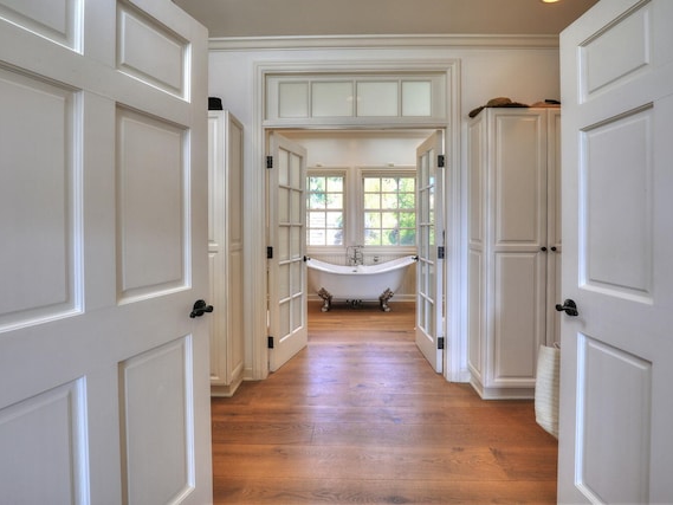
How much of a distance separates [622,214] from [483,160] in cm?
145

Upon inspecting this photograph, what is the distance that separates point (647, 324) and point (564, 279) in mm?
354

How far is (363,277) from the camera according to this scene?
4.96 metres

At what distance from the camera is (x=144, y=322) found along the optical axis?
1.03 meters

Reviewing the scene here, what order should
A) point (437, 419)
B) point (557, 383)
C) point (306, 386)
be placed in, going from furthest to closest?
point (306, 386) > point (437, 419) > point (557, 383)

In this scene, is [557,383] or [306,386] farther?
[306,386]

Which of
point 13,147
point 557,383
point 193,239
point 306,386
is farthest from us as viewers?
point 306,386

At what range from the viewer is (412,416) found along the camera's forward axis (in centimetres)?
215

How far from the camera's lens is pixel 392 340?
3698 millimetres

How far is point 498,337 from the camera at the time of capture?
2.39 metres

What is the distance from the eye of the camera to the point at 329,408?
2.26 m

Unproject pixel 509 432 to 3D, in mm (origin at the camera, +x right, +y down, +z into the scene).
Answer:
(956, 995, 1990)

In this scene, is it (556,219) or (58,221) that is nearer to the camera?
(58,221)

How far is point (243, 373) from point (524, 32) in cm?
324

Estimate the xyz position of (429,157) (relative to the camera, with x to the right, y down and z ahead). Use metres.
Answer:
(0.79, -0.80, 3.05)

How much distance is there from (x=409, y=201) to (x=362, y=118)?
10.6 feet

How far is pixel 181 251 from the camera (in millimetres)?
1185

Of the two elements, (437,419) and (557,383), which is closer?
(557,383)

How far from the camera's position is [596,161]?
115 centimetres

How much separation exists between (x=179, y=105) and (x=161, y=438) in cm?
104

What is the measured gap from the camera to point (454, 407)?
7.46 ft

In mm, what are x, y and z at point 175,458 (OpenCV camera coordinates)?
(-519, 664, 1163)

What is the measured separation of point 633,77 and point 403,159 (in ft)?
15.6
